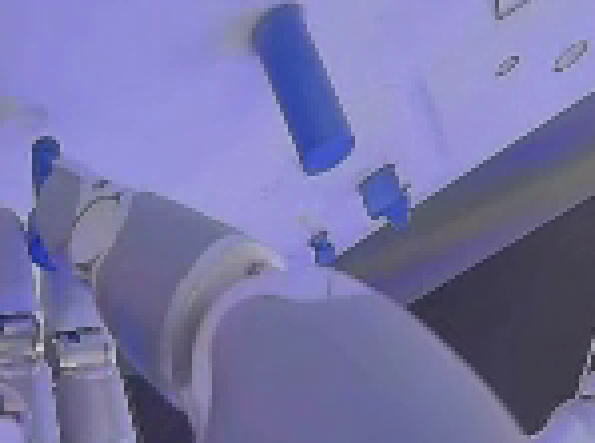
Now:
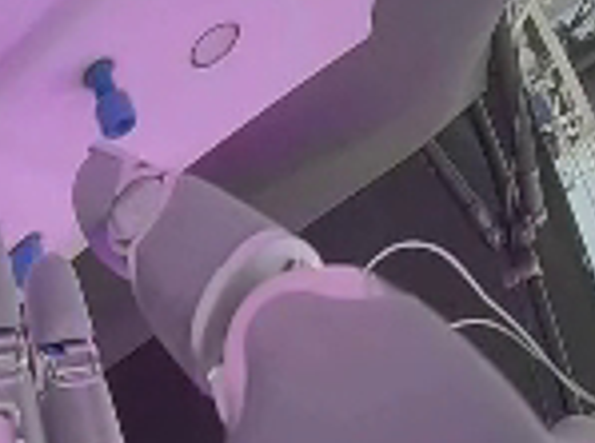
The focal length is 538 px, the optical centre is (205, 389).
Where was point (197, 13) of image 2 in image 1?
[567, 32]
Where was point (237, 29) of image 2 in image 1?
[586, 44]
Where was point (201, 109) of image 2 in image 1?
[537, 103]
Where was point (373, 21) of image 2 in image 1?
out of view
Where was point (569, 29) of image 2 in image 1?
out of view
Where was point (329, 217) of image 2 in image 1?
[567, 218]
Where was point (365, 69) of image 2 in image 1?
out of view
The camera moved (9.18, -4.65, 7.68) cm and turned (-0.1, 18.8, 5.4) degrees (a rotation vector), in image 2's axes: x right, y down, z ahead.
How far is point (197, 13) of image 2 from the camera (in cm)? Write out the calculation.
Same point in image 1: (567, 32)
Lens distortion: too large to triangulate
Estimated depth ~ 17.7 cm
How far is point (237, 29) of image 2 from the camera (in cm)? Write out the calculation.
Same point in image 1: (586, 44)
Lens distortion: too large to triangulate
Estimated depth ~ 19.8 cm
